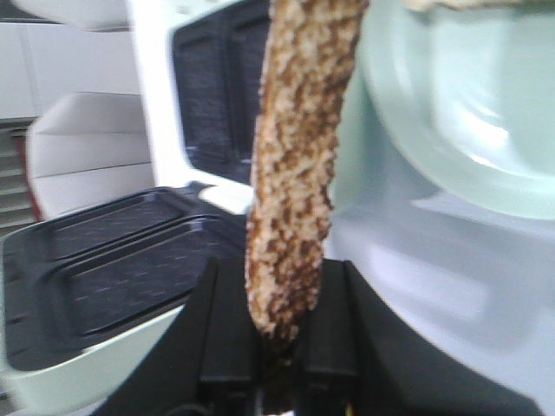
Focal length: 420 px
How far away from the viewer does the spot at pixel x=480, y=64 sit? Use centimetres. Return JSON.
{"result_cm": 22.0}
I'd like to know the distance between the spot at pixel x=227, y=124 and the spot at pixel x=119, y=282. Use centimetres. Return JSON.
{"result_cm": 15.2}
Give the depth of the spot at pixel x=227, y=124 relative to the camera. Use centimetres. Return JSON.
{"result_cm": 35.5}
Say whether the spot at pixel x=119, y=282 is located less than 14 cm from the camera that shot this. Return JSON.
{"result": false}
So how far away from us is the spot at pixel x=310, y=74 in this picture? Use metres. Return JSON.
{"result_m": 0.073}
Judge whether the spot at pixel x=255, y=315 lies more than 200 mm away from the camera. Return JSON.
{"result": false}
